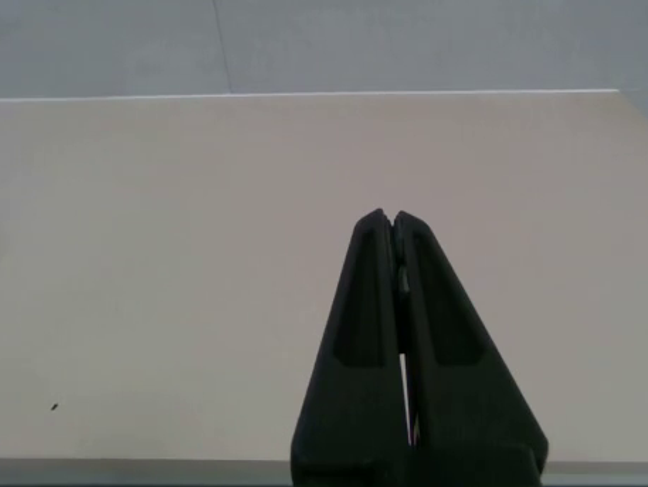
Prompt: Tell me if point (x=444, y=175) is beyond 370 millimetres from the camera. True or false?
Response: true

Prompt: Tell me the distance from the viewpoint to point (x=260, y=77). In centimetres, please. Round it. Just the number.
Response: 72

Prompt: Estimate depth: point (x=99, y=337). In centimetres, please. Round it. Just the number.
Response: 40

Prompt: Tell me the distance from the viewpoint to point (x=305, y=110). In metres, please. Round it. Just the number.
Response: 0.64

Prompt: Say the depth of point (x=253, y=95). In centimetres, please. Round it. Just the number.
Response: 68

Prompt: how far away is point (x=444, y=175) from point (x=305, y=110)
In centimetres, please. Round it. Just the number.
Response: 23

